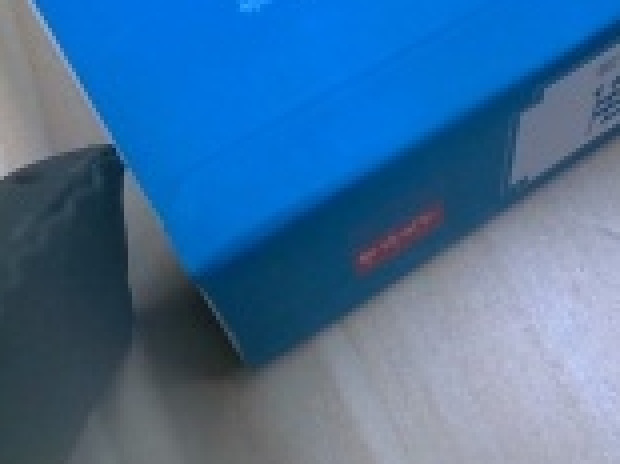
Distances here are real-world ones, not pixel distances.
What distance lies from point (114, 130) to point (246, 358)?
31 mm

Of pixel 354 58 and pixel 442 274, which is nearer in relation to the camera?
pixel 354 58

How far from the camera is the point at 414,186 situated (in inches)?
3.33

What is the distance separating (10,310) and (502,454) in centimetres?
5.5

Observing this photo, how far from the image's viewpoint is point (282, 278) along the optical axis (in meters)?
0.085

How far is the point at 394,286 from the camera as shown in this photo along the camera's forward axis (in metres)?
0.105

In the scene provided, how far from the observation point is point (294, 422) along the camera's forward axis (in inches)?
3.94

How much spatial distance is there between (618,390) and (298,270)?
0.133ft

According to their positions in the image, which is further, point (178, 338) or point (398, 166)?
point (178, 338)

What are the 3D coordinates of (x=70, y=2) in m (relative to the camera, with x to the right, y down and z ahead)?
(-0.023, -0.023, 0.085)

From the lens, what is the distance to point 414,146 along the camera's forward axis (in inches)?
3.10

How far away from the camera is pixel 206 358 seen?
10.4 centimetres

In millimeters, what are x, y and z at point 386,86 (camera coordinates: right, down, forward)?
(7, -14, 81)

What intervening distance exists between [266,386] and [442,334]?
21 millimetres

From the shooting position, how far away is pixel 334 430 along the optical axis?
9.9cm

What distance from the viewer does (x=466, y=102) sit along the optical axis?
0.261 feet

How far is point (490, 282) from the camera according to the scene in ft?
0.341

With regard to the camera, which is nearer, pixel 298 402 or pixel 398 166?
pixel 398 166

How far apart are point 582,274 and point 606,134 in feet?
0.058

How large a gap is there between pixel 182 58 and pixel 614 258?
0.186 feet

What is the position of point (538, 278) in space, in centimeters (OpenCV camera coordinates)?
(2.8, 0.5, 10.4)
